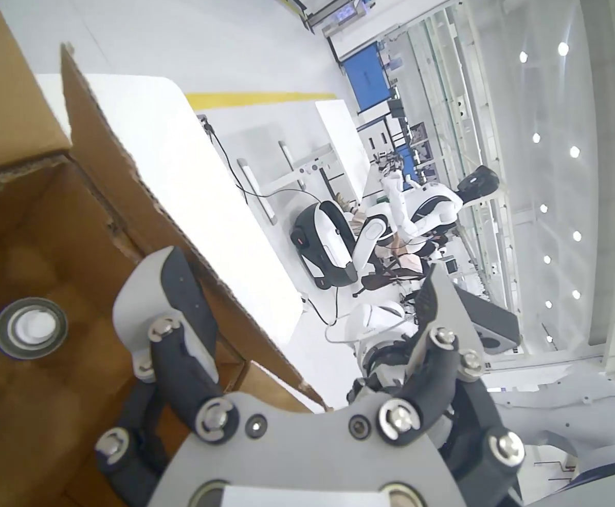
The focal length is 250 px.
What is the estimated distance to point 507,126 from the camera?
496.3 cm

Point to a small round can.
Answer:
[30, 329]

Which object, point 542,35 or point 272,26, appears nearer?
point 272,26

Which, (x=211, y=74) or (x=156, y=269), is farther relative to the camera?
(x=211, y=74)

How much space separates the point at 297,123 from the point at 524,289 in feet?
22.611

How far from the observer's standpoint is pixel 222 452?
5.4cm

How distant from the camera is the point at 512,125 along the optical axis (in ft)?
16.130

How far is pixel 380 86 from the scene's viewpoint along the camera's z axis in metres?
5.262

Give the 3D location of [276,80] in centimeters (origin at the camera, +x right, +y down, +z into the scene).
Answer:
(-33.3, -187.4, 259.8)

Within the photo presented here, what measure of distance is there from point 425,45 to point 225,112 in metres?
5.708

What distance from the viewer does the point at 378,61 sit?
5074 mm

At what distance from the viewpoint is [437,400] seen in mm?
64

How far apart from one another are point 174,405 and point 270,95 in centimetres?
282.6

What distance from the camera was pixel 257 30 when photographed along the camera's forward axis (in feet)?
8.238

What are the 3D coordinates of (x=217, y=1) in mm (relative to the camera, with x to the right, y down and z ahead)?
(-778, -2173, 1968)

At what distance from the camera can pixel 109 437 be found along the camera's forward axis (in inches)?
2.51

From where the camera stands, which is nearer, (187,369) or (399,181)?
(187,369)

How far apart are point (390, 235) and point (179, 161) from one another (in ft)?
5.757
